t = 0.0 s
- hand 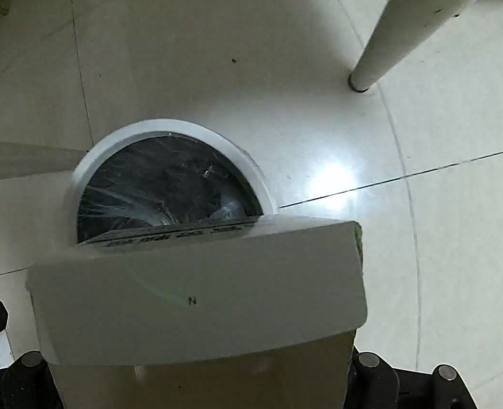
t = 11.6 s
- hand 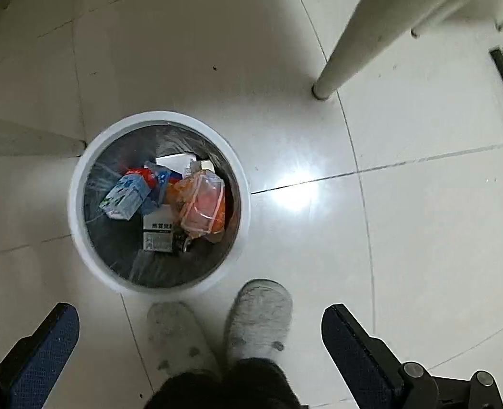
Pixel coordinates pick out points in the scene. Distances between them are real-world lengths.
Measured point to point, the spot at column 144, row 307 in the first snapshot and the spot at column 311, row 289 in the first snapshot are 36 millimeters apart.
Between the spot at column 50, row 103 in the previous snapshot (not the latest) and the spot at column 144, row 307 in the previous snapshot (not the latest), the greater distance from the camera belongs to the spot at column 50, row 103 in the previous snapshot (not the latest).
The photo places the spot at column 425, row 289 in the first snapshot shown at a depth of 484 millimeters.
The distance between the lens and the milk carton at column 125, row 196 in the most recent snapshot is 429 millimeters.
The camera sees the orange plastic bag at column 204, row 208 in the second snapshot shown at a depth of 444 millimeters.
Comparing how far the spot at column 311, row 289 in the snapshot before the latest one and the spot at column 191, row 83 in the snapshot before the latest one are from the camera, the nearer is the spot at column 311, row 289 in the snapshot before the latest one.
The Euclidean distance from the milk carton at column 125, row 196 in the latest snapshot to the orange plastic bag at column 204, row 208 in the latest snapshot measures 125 millimeters.
